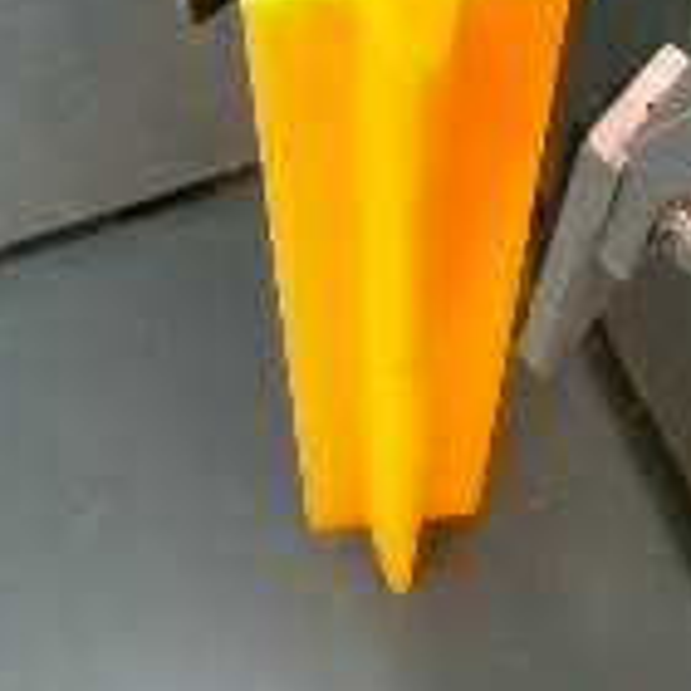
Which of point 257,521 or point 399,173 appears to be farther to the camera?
point 257,521

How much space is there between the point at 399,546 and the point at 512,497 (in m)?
0.048

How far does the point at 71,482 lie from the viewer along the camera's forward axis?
251 mm

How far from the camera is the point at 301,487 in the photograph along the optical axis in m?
0.249

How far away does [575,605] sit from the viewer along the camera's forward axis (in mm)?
230

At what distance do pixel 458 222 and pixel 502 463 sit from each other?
113 millimetres

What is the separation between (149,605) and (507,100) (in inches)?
6.34

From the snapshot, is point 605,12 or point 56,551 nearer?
point 56,551

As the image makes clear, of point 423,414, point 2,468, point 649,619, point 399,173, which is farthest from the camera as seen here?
point 2,468

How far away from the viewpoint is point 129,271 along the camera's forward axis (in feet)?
0.944

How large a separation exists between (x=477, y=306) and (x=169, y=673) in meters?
0.124

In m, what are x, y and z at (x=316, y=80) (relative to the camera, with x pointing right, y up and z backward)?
(-0.005, 0.033, -0.127)

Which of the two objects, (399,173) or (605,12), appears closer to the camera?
(399,173)

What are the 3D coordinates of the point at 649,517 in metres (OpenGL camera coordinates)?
(0.093, -0.039, -0.241)

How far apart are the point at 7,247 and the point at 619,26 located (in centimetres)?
23.8

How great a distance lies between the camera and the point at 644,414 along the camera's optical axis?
0.830 ft

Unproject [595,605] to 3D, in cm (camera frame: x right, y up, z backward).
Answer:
(7.3, -5.7, -23.0)

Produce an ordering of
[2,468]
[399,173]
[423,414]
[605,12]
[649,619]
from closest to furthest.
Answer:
[399,173]
[423,414]
[649,619]
[2,468]
[605,12]

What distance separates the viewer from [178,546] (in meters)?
0.241

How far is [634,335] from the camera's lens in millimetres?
250

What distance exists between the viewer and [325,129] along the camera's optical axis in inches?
5.29

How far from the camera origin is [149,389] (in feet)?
0.870

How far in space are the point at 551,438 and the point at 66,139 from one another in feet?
0.632
